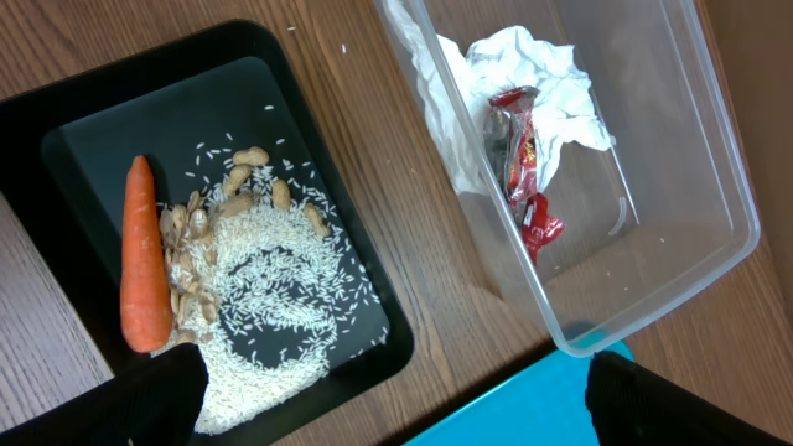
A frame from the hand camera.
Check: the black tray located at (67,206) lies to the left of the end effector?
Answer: Yep.
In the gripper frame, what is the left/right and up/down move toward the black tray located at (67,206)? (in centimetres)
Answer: left 23.0, down 3.8
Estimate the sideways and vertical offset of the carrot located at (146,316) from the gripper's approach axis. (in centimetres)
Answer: left 16.9, down 10.2
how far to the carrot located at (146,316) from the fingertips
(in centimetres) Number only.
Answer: 24.4
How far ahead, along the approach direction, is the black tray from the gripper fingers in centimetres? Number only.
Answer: 18.3
